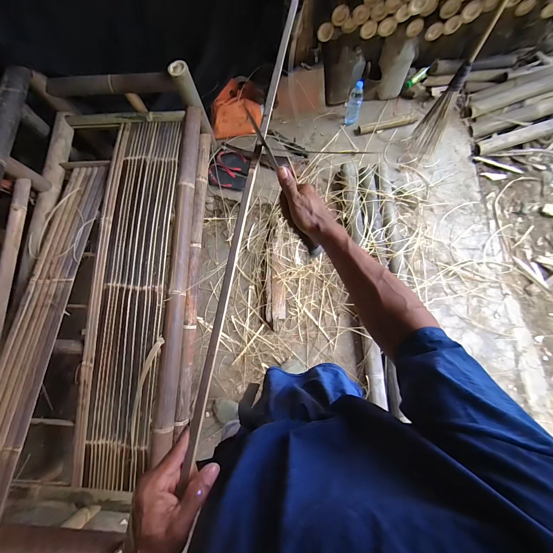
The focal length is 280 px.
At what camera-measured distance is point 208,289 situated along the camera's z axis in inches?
52.78

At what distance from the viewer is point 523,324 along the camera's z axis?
1168 millimetres

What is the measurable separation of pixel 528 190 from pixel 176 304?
5.708ft

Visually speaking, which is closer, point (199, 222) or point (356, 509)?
point (356, 509)

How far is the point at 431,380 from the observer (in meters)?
0.277

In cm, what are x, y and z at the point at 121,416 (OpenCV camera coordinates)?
(-54.5, 49.4, 97.0)

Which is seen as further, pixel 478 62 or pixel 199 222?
pixel 478 62

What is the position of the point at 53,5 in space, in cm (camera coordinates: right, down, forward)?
(-95.3, -116.1, 117.9)

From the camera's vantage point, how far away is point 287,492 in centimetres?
25.4

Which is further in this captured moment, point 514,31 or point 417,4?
point 514,31

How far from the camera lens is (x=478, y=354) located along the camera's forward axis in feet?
3.780

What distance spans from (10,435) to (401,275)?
152.7 cm

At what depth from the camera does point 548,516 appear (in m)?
0.159

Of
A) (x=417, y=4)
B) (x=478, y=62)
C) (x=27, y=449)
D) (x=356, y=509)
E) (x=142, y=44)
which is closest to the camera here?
(x=356, y=509)

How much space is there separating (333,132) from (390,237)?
65.7 centimetres

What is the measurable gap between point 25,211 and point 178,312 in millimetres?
694

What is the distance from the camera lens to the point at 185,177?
1.108 metres

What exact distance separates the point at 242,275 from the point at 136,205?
1.782 ft

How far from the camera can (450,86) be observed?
3.735ft

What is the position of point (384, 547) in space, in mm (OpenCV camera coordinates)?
(70, 174, 177)

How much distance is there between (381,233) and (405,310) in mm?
963

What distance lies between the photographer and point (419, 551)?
0.556ft

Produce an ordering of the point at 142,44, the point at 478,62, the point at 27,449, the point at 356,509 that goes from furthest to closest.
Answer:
the point at 478,62 > the point at 142,44 > the point at 27,449 > the point at 356,509
